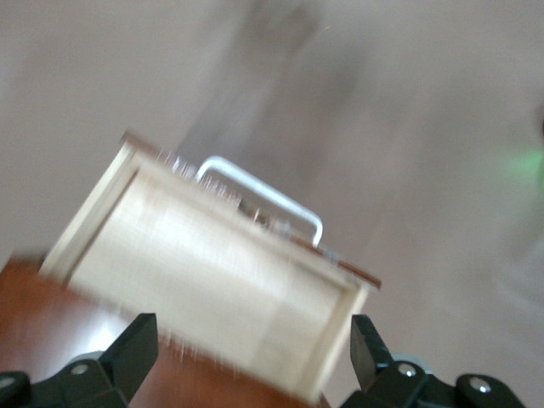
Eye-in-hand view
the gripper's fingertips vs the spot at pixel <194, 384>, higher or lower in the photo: higher
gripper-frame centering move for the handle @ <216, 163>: left: 8.5 cm / up: 10.1 cm
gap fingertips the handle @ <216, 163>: 40.1 cm
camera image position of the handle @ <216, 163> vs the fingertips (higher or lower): higher
